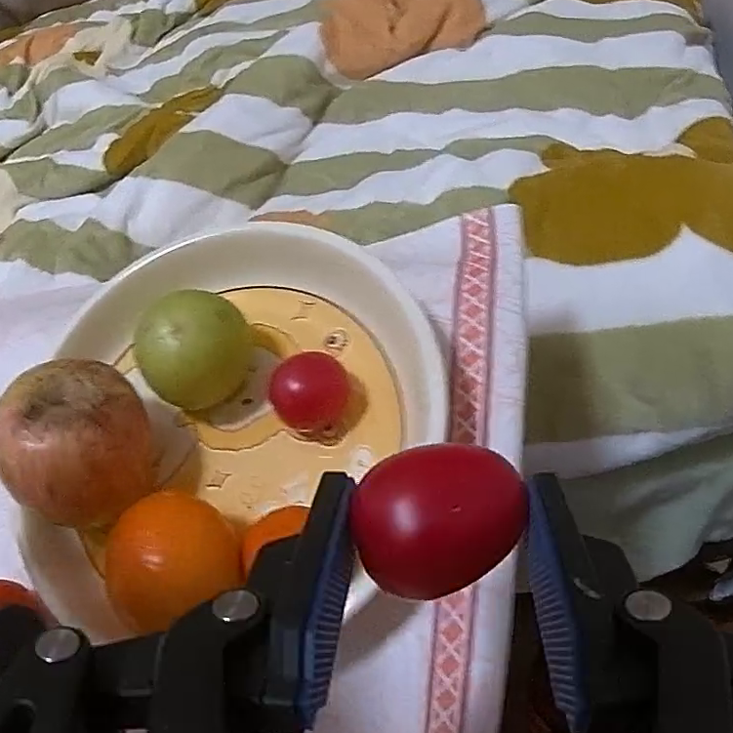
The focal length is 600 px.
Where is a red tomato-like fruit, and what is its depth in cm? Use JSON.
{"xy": [435, 515], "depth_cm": 10.3}
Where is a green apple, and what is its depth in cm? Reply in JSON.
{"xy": [191, 335], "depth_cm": 22.1}
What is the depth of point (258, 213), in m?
0.581
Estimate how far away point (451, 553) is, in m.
0.102
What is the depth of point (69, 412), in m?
0.191
